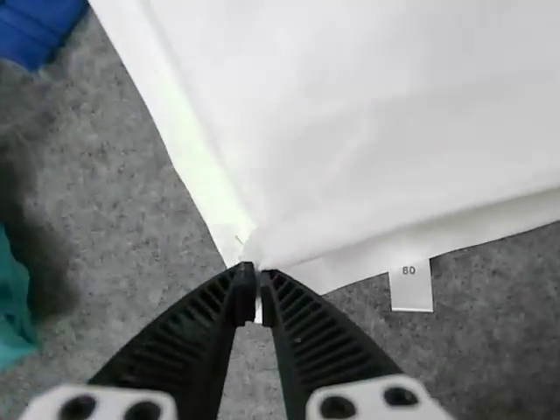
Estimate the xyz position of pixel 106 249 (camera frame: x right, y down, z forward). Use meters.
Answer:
(-0.068, 0.018, 0.166)

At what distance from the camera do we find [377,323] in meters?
0.15

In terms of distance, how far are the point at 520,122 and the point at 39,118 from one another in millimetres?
178

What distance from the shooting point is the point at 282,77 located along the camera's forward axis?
14.3 centimetres

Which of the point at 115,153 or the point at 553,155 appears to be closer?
the point at 553,155

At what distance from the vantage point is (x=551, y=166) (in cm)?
13.4

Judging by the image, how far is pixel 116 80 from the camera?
6.00 inches

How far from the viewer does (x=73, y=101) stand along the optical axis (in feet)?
0.51

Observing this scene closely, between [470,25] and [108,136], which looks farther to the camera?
[108,136]

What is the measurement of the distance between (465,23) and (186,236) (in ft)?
0.41

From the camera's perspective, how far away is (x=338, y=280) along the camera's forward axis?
5.95 inches

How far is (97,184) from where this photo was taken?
161 millimetres

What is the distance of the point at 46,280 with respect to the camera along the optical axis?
0.17 m

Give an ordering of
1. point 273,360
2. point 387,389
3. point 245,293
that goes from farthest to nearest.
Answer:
point 273,360, point 245,293, point 387,389

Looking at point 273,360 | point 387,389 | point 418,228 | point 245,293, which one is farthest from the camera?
point 273,360

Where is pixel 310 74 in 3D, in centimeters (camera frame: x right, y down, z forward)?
(1.4, -4.7, 14.1)

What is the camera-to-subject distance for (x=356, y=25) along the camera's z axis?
136mm

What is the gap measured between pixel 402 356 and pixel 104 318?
12.5 centimetres

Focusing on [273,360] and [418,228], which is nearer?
[418,228]

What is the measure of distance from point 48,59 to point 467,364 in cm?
20.0

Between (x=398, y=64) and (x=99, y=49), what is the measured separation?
0.11 m

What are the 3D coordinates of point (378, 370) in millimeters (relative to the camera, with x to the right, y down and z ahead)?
(23, 35, 86)

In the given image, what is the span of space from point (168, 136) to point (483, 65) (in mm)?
113
